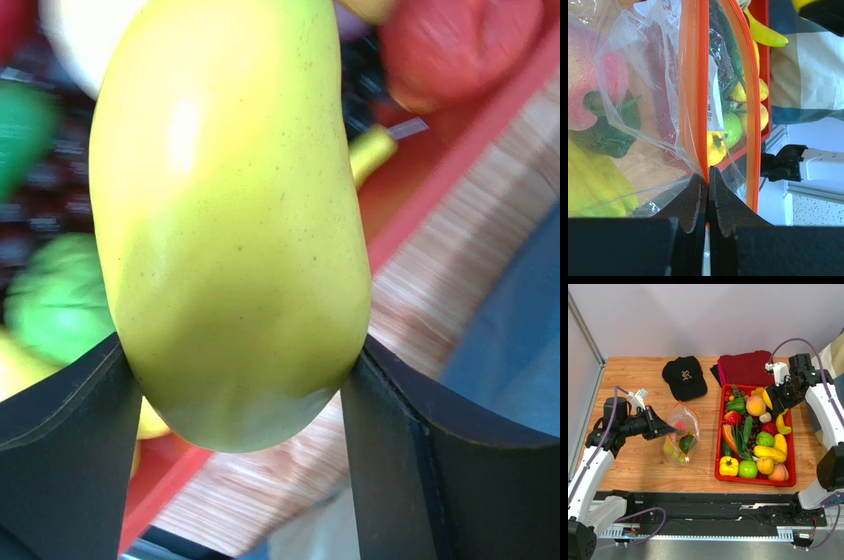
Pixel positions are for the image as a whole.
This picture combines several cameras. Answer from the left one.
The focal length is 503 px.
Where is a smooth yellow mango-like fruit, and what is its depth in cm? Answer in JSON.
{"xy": [226, 210], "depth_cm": 9.2}
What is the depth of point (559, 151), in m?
0.307
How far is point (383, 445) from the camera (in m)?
0.093
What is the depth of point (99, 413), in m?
0.101
